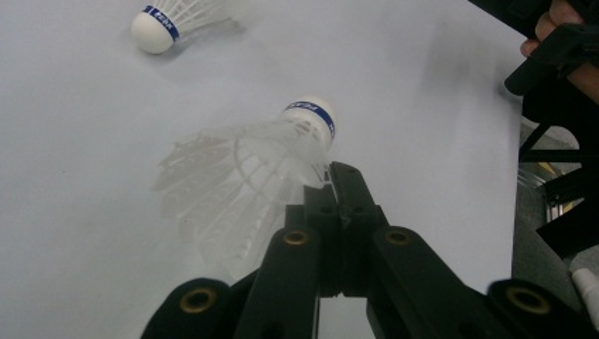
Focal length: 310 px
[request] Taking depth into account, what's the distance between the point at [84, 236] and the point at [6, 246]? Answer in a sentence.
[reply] I'd say 3.0 cm.
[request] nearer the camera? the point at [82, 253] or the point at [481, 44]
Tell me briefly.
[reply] Should be the point at [82, 253].
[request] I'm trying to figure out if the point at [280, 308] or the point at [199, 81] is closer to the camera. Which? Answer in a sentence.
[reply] The point at [280, 308] is nearer.
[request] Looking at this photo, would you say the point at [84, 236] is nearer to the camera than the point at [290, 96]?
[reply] Yes.
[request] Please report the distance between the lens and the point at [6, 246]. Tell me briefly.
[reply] Roughly 13.9 cm.
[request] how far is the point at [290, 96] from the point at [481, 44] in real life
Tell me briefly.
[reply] 26.3 cm or so.
